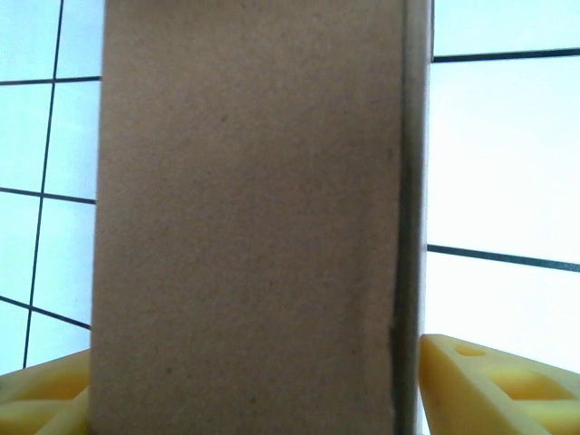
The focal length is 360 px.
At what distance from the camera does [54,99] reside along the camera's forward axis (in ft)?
1.00

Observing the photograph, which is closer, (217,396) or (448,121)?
(217,396)

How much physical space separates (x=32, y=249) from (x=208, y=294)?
327 mm

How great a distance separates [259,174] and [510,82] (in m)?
0.17

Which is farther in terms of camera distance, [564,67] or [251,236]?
[564,67]

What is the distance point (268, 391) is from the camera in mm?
60

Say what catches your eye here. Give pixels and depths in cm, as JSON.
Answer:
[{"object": "plain brown cardboard box", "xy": [246, 181], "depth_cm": 6.3}]

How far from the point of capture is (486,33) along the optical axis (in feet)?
0.59

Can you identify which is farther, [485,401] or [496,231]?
[496,231]

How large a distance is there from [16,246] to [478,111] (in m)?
0.38

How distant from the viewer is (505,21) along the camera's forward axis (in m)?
0.18

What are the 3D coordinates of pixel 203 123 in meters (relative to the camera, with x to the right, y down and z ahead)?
(-0.015, -0.017, 0.064)

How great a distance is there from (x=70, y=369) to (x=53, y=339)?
284 mm

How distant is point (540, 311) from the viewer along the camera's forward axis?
0.17m

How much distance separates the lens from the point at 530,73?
0.17m

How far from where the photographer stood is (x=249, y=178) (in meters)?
0.06

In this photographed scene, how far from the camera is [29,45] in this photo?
32.1 centimetres

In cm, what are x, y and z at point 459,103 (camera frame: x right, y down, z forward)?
(8.8, -5.9, 18.3)
